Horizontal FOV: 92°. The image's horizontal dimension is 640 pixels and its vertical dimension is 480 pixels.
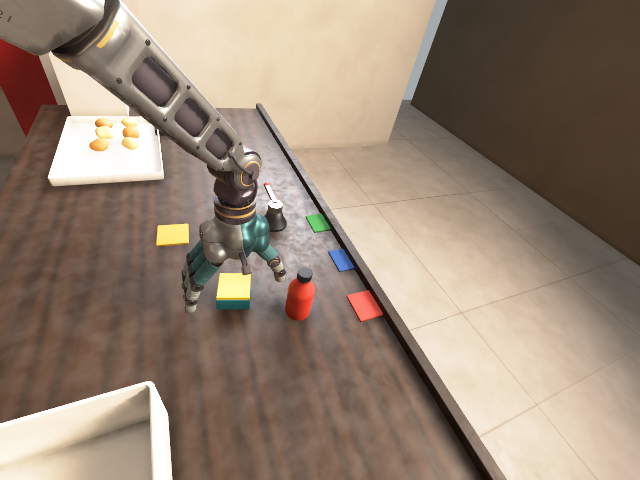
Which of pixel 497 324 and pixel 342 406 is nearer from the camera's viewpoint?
pixel 342 406

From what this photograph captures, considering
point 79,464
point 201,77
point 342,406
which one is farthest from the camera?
point 201,77

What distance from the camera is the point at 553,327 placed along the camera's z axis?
2.093 m

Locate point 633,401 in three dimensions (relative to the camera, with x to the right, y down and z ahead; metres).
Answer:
(1.811, 0.933, 1.785)

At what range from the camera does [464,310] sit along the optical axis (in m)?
2.068

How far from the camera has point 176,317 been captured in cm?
77.1

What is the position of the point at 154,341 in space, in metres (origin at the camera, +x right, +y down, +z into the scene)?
(-0.385, 0.236, 0.718)

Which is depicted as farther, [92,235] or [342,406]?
[92,235]

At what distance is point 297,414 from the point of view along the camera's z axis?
65.8cm

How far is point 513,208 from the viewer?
3.187m

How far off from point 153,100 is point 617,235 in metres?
3.952

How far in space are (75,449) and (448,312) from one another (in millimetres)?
1961

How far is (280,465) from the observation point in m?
0.588

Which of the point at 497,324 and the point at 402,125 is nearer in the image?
the point at 497,324

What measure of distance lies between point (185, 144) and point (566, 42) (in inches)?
163.32

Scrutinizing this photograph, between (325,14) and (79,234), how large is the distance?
8.492 feet

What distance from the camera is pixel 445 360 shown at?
69.66 inches

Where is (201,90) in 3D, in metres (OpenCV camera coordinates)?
(-0.992, -1.252, 2.587)

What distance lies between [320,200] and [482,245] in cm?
200.7

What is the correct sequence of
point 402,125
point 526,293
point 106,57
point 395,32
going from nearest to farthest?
point 106,57, point 526,293, point 395,32, point 402,125

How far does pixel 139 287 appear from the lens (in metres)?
0.814

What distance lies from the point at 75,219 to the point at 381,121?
3.207 metres

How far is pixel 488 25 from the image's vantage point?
3.750 metres
